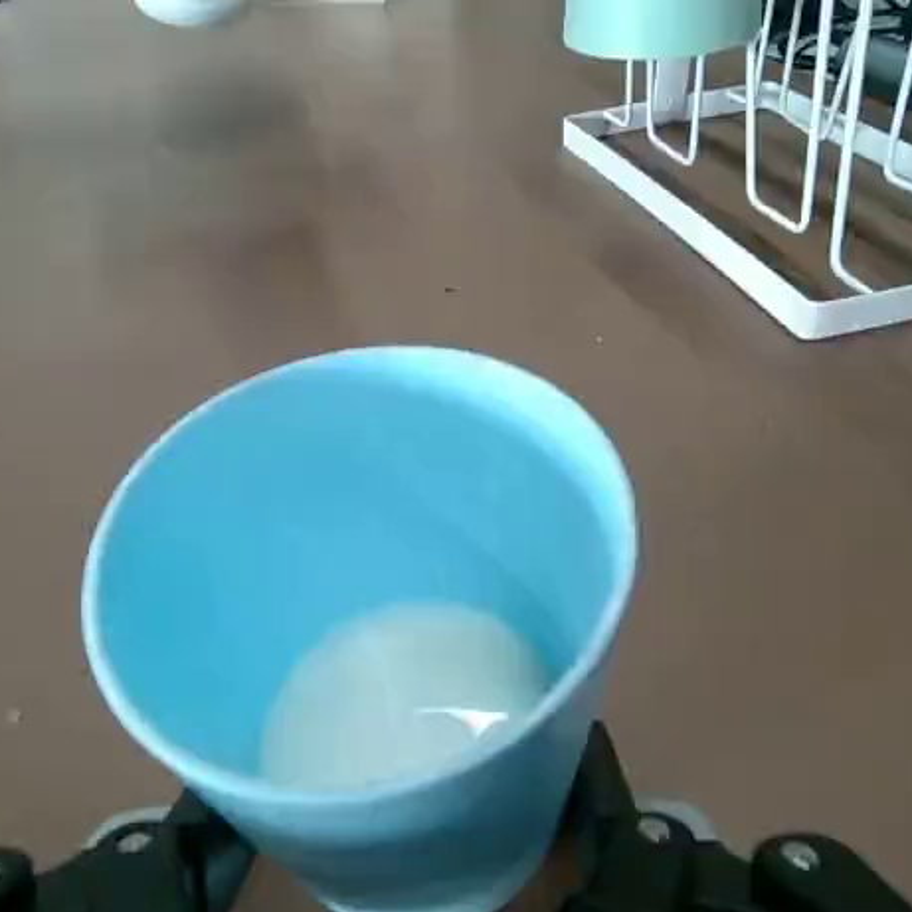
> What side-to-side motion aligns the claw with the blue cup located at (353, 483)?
left 12 millimeters
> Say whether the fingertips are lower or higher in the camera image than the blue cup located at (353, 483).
lower
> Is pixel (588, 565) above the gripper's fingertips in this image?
yes
